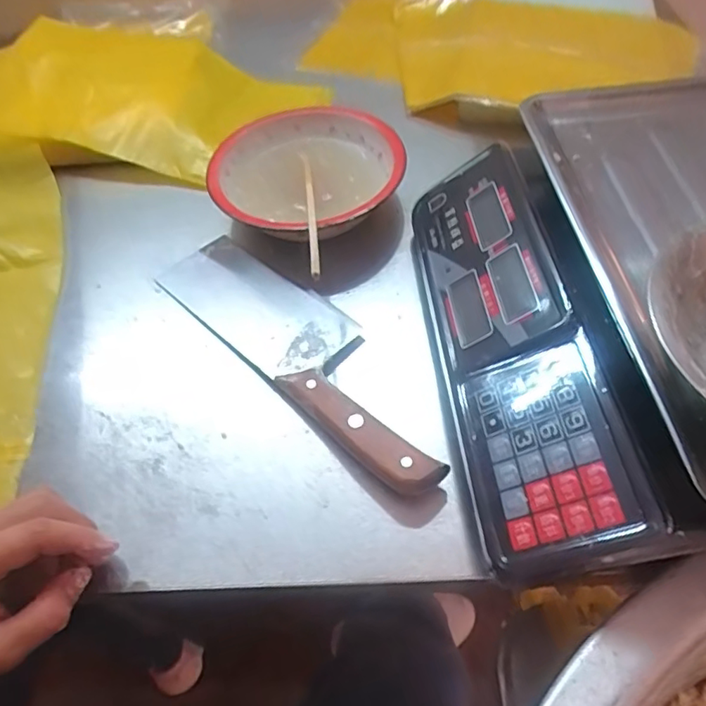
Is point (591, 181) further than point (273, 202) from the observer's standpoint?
No

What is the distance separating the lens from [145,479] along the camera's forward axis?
15.42 inches

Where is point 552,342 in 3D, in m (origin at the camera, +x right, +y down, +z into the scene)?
(0.123, -0.006, 0.345)

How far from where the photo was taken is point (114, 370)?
469 mm

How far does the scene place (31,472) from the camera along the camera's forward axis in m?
0.388

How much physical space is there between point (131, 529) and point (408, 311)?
25.8cm

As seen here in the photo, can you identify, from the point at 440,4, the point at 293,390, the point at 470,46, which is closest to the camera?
the point at 293,390

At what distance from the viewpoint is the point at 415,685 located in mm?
532

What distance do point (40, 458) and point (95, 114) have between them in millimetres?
366

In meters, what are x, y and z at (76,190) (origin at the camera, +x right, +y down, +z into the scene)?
(-0.292, -0.172, 0.588)

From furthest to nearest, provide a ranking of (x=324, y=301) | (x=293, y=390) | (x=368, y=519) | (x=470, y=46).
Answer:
(x=470, y=46)
(x=324, y=301)
(x=293, y=390)
(x=368, y=519)

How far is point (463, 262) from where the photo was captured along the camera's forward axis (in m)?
0.420

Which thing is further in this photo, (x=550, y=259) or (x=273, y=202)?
(x=273, y=202)

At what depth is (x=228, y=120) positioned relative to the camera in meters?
0.651

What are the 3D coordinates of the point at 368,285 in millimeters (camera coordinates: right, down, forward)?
(13, -58, 481)

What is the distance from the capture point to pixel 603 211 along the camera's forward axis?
1.196 ft

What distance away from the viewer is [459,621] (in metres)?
0.971

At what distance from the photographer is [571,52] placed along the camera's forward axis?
24.42 inches

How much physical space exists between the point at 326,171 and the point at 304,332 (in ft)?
0.595

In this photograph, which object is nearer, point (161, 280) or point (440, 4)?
point (161, 280)

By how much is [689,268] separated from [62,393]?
0.430 meters

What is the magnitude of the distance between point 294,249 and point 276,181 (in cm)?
6.8

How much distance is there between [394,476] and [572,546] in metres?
0.110
